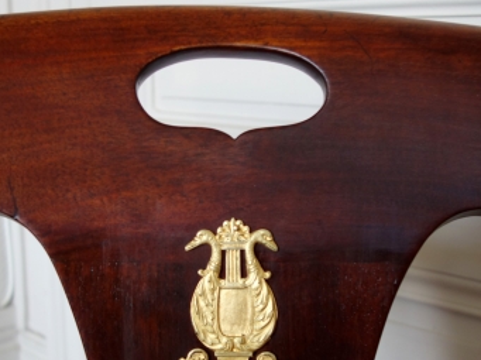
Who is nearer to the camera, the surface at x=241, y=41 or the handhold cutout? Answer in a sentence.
Comparing how far the surface at x=241, y=41 and the handhold cutout are from the camera, the nearer is the surface at x=241, y=41.
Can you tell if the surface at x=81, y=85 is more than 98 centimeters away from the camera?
no
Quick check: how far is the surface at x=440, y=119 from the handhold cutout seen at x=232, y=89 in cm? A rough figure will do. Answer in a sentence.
The estimated distance from the handhold cutout seen at x=232, y=89 to the surface at x=440, y=119 is 27 centimeters.
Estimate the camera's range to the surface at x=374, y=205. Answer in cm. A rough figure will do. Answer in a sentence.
The camera is separated from the surface at x=374, y=205 by 44 centimeters.
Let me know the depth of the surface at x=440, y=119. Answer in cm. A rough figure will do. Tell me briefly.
The camera depth at the surface at x=440, y=119 is 44 centimeters.
